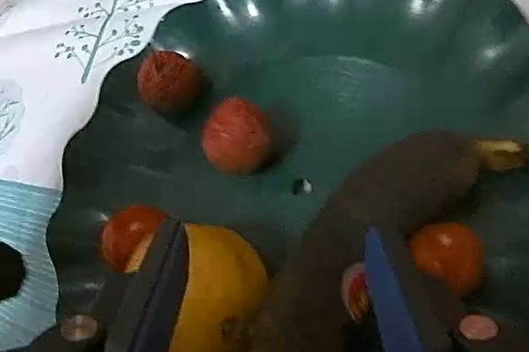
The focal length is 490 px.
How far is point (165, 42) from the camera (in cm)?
26.3
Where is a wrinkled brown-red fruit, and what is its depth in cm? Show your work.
Location: (169, 79)
Opposite edges: (139, 67), (197, 97)
Apparent size = sqrt((197 - 139)**2 + (97 - 67)**2) = 65 px
Physical size ~ 3.3 cm
Depth = focal length * physical size / apparent size = 490 * 3.3 / 65 = 24.9 cm
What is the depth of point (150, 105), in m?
0.245
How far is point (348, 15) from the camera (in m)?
0.239
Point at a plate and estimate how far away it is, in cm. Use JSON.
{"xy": [356, 51], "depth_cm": 23.4}
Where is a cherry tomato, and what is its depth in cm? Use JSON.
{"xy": [445, 250], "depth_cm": 15.1}
